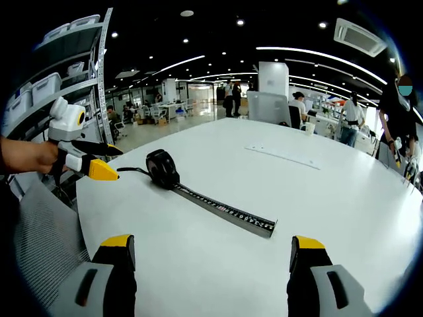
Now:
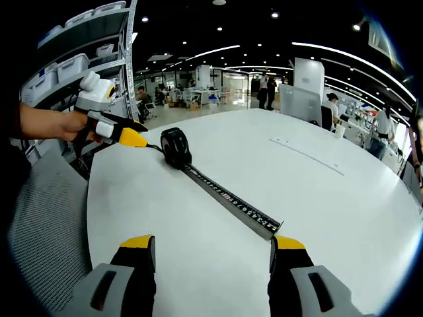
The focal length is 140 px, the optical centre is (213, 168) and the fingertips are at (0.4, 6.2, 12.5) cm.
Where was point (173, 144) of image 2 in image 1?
[161, 167]
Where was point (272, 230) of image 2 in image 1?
[269, 229]
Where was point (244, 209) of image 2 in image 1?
[241, 217]
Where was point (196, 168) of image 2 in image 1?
[186, 187]
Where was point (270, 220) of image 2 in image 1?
[265, 221]
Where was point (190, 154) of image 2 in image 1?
[177, 173]
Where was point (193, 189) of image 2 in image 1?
[187, 206]
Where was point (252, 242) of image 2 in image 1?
[253, 244]
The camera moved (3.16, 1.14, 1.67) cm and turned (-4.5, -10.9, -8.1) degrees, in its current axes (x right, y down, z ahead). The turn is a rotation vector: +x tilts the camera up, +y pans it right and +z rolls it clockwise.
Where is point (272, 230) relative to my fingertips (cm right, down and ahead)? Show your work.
Same point in image 1: (269, 229)
Lens distortion: large, but it mostly cancels out here
Corrected for the turn = (269, 229) rotated by (4.5, 10.9, 8.1) degrees = (291, 231)
Disparity in x = 291 - 272 = 19 px
Pixels from centre = 291 - 213 = 78 px
Depth = (focal length · move right - pixels from centre · move ahead) / disparity = (140 · 3.16 - 78 · 1.67) / 19 = (442.4 - 130.26) / 19 = 312.14 / 19 = 16.4 cm
Right of the camera ≈ 8.0 cm
Down from the camera ≈ 8.3 cm
From the fingertips = (right, down, depth) - fingertips = (8.0, 8.3, 16.4) - (0.4, 6.2, 12.5) = (7.6, 2.1, 3.9) cm
Would closing now pinch that exact spot? no
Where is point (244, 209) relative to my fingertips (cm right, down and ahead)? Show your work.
Same point in image 1: (241, 217)
Lens distortion: small
Corrected for the turn = (241, 217) rotated by (4.5, 10.9, 8.1) degrees = (262, 213)
Disparity in x = 262 - 244 = 18 px
Pixels from centre = 262 - 213 = 49 px
Depth = (focal length · move right - pixels from centre · move ahead) / disparity = (140 · 3.16 - 49 · 1.67) / 18 = (442.4 - 81.83) / 18 = 360.57 / 18 = 20.0 cm
Right of the camera ≈ 4.7 cm
Down from the camera ≈ 6.2 cm
From the fingertips = (right, down, depth) - fingertips = (4.7, 6.2, 20.0) - (0.4, 6.2, 12.5) = (4.3, 0.0, 7.5) cm
Would closing now pinch that exact spot? no
